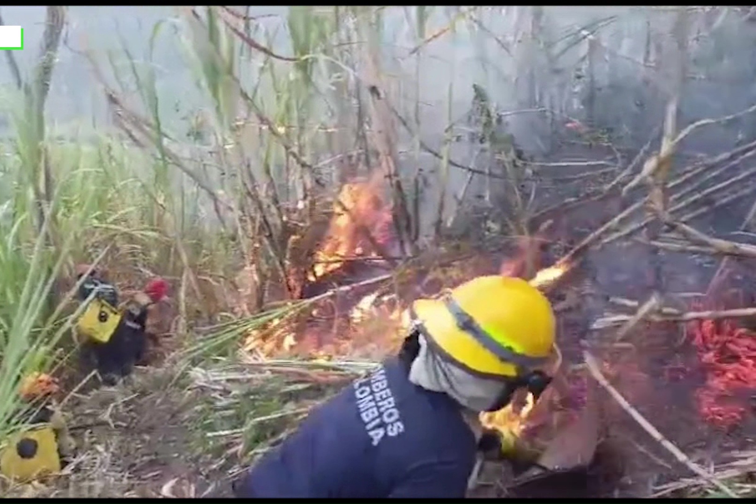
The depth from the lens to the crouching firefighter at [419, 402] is 335.3 centimeters.
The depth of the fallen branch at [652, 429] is 376.5 centimeters.
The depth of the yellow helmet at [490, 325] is 328.0 centimeters.
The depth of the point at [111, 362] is 388.0 centimeters.
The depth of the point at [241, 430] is 380.3 centimeters.
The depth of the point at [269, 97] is 388.7 centimeters.
